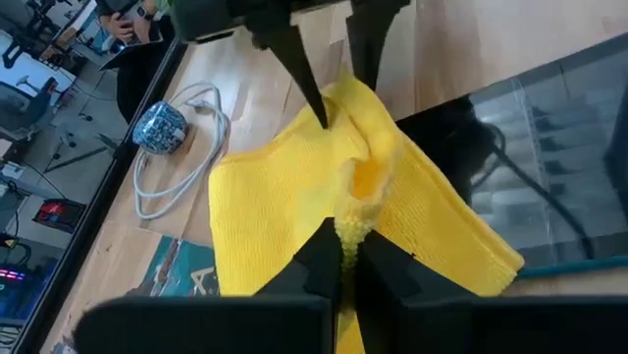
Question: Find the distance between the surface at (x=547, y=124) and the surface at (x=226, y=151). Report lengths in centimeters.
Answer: Just about 26.9 cm.

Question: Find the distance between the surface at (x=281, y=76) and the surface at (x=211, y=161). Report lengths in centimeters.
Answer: Just about 11.6 cm.

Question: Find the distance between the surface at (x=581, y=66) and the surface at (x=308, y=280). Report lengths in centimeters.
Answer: Just about 19.1 cm.

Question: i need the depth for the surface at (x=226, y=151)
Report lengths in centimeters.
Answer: Estimated at 32.7 cm.

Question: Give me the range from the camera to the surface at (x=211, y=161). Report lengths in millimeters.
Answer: 333 mm, roughly.

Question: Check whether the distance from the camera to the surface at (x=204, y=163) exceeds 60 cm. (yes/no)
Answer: No.

